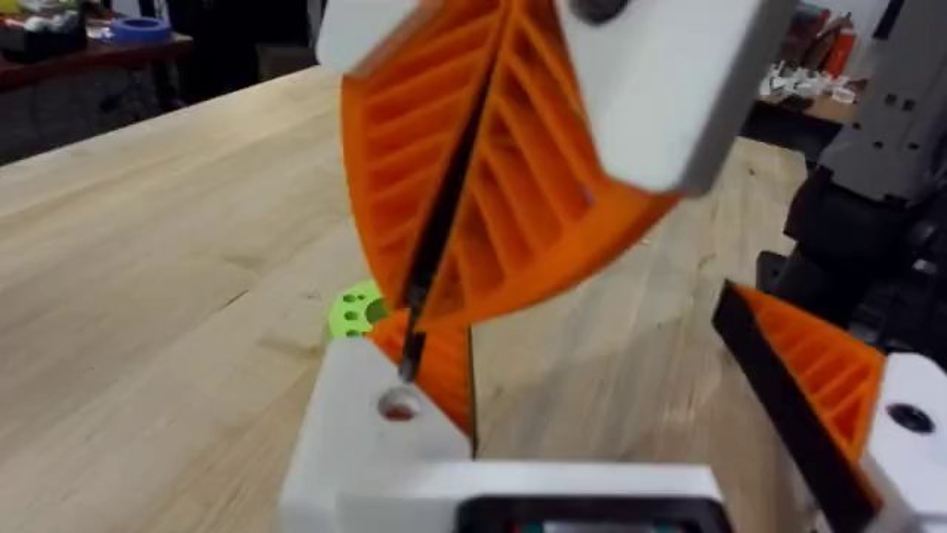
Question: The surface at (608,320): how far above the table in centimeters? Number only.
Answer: 0.0

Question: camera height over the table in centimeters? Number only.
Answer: 27.5

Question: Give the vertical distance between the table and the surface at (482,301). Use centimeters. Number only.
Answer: 21.2

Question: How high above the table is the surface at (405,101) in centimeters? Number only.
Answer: 23.7

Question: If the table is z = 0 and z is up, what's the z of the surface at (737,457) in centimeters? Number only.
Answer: 0.0

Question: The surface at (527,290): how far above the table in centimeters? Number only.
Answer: 21.8

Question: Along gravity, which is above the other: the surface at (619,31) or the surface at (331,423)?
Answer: surface at (619,31)

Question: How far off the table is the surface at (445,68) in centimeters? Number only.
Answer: 24.6

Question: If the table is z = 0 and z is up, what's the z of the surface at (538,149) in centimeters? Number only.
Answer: 23.9

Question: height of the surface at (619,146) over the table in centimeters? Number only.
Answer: 24.7

